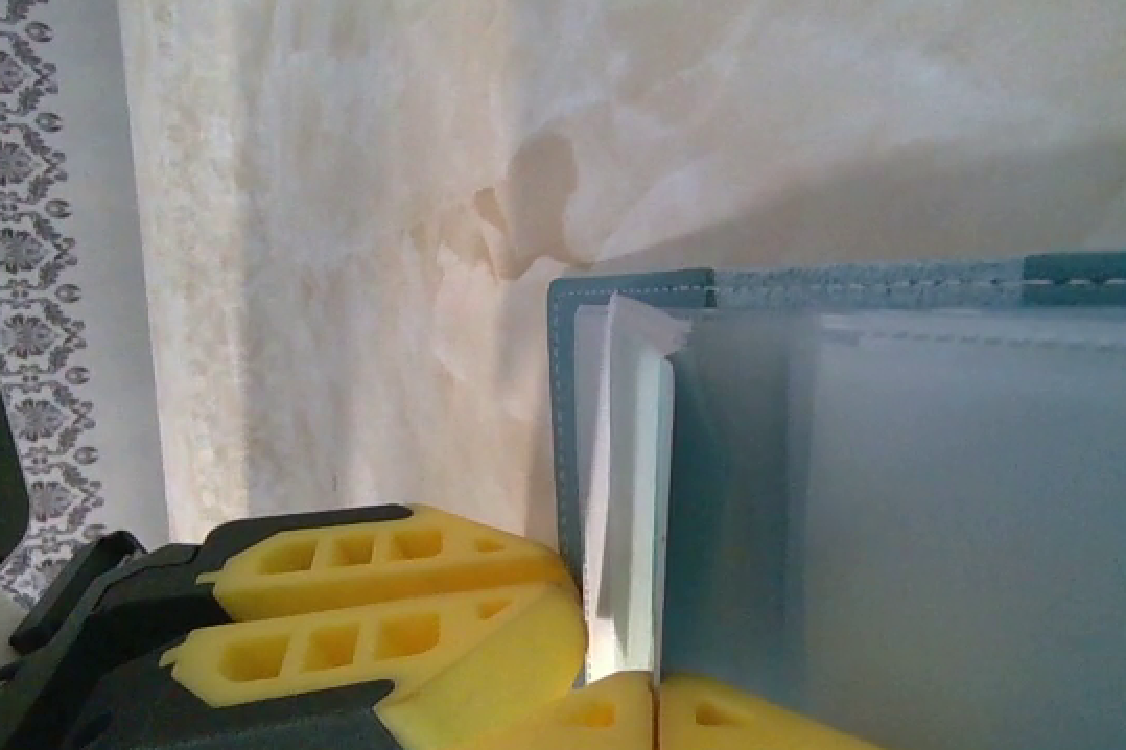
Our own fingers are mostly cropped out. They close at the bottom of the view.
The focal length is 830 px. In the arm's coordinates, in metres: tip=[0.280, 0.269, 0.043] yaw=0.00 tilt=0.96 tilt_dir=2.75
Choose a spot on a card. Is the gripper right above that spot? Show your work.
Card: at (629, 502)
Spot straight below the gripper: (831, 646)
Offset right in the image ≈ -0.037 m
Offset up in the image ≈ 0.014 m
Image right, in the arm's axes = (cos(yaw), sin(yaw)) = (cos(0.00), sin(0.00)) = (1.000, 0.000)
Image up, in the arm's axes = (-sin(yaw), cos(yaw)) = (0.000, 1.000)
Move = offset right · image right + offset up · image up = -0.037 · (1.000, 0.000) + 0.014 · (0.000, 1.000) = (-0.037, 0.014) m
Goal = tip + move = (0.280, 0.269) + (-0.037, 0.014) = (0.243, 0.283) m
Distance to move = √((-0.037)² + 0.014²) = 0.040 m
Lined up (within 0.02 m)? 0.040 ≥ 0.02, so no
